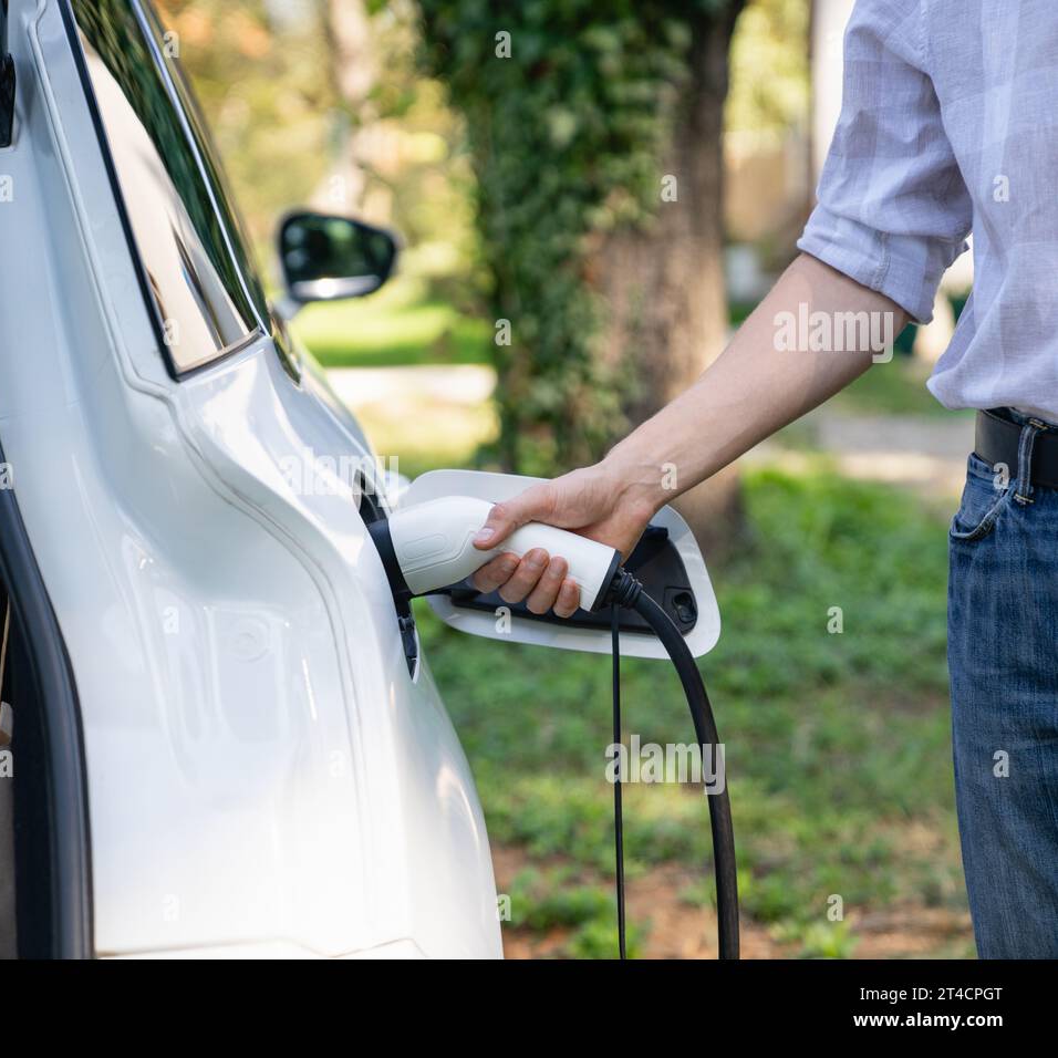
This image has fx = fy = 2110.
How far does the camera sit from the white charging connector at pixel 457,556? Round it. Maybe 1.59m.
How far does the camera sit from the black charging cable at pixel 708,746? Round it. Maybe 1.64m.
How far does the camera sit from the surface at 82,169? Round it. Maybe 1.49m.
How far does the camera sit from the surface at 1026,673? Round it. Maybe 1.60m.
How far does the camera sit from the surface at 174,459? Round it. Maybe 1.43m.
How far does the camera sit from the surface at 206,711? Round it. Maybe 1.39m.
